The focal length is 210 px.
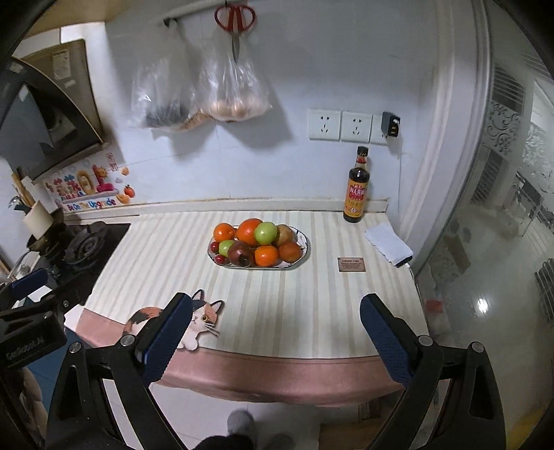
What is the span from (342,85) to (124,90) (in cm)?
65.3

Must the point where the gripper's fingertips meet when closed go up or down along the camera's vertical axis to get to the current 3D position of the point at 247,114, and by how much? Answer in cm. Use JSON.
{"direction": "up", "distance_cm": 31.2}

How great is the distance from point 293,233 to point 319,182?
0.188 meters

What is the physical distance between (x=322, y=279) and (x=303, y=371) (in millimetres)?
237

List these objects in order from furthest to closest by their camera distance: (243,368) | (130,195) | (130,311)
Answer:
(130,195)
(130,311)
(243,368)

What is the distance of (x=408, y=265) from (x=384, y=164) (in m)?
0.315

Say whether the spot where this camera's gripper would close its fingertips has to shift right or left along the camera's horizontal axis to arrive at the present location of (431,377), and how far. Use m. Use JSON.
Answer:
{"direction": "right", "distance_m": 0.052}

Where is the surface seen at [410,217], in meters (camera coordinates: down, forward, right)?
(-0.055, 0.567, 0.418)

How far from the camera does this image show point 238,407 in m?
0.846

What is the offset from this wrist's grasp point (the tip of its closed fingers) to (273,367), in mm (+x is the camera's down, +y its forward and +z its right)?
(230, 244, -6)

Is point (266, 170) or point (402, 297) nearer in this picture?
point (402, 297)

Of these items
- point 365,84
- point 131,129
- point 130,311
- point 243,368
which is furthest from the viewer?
point 131,129

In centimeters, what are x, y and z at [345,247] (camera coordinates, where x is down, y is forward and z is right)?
(3.5, 59.5, 20.1)

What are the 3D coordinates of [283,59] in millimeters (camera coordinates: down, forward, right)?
(-437, 399, 21)

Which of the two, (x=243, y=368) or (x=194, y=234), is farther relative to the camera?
(x=194, y=234)

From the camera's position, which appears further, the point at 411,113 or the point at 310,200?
the point at 310,200

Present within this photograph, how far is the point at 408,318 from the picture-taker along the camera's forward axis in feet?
1.355

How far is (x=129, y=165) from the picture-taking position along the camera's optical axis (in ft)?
2.084

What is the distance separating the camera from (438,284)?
52.4 cm

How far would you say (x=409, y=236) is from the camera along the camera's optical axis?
1.939 ft

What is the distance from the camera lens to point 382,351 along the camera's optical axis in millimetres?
80

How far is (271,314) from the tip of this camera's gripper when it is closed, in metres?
0.364

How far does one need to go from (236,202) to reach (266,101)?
1.236 feet

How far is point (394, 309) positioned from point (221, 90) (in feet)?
2.120

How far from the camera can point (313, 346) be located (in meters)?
0.401

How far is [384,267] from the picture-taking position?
1.740 feet

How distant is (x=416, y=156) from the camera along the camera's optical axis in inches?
20.63
